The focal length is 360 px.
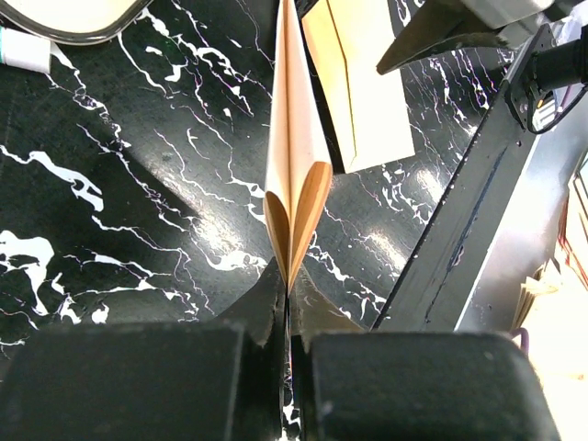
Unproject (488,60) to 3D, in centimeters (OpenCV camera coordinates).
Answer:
(28.0, -23.8, 51.4)

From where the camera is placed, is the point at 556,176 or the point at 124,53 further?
the point at 556,176

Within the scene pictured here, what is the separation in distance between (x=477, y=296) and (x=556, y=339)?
191 millimetres

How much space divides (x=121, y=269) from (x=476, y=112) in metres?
0.486

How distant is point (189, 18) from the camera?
275 mm

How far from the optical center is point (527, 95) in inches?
21.98

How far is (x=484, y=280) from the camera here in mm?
499

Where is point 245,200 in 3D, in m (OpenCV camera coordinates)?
(-0.042, -0.019, 0.302)

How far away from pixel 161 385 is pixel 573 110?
87.2 cm

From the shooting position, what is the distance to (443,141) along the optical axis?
45.4cm

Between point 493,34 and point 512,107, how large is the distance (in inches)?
15.15

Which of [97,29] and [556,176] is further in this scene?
[556,176]

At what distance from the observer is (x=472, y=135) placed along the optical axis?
49.0 centimetres

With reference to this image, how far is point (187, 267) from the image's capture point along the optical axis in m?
0.275

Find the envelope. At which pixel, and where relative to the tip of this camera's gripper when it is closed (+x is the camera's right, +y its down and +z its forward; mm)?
(363,92), offset (74, -158, 228)

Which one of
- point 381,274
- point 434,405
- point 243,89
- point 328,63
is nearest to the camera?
point 434,405

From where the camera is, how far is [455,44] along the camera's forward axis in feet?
0.835

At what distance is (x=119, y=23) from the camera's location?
0.768ft

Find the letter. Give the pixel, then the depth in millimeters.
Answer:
(294,175), 108 millimeters
